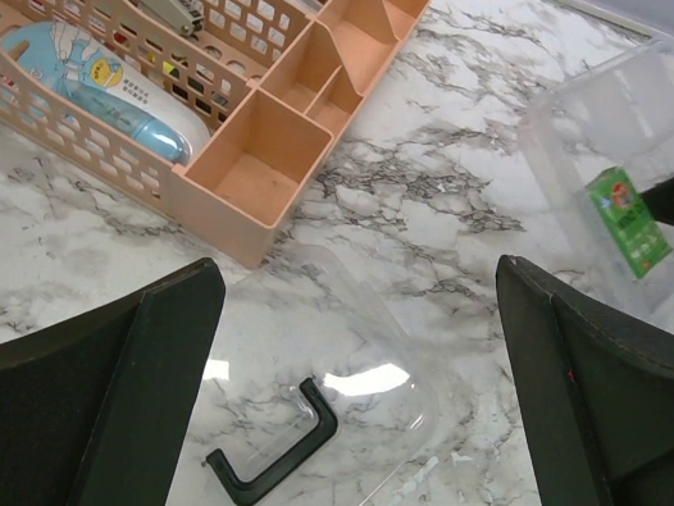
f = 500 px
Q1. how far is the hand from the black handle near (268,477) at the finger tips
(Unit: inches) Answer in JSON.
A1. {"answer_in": 8.8}

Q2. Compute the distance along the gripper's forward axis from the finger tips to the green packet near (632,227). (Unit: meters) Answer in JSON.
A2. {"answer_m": 0.084}

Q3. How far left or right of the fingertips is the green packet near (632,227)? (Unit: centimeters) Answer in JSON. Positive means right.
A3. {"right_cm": 14.5}

